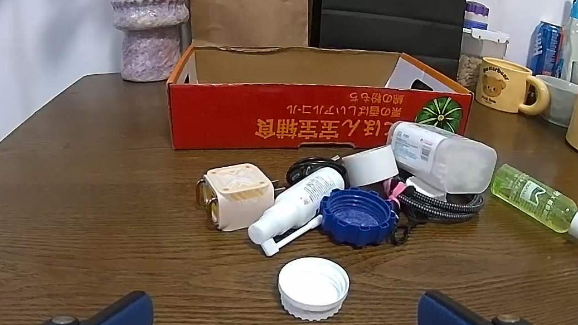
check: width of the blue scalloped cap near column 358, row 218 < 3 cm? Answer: no
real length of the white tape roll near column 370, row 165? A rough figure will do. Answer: 4 cm
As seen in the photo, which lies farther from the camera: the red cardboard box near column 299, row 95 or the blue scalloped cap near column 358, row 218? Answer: the red cardboard box
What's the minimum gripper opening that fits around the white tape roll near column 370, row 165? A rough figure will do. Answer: 3 cm
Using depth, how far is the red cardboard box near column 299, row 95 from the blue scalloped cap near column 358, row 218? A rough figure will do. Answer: 16 cm
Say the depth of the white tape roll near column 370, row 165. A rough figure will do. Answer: 34 cm
